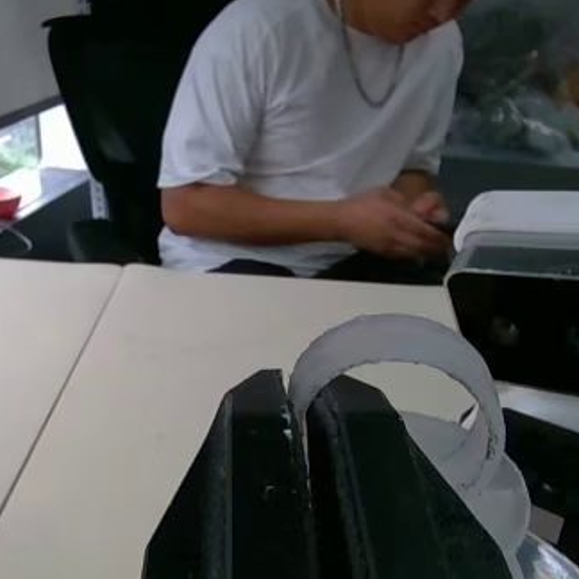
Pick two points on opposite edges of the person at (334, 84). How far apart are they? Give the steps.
True size ~ 40.2 cm
Edges: (194, 46), (451, 116)
Size in pixels = sqrt((451 - 194)**2 + (116 - 46)**2) = 266 px
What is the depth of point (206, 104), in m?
0.958
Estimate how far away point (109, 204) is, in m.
1.257
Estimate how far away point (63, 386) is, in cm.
50.8
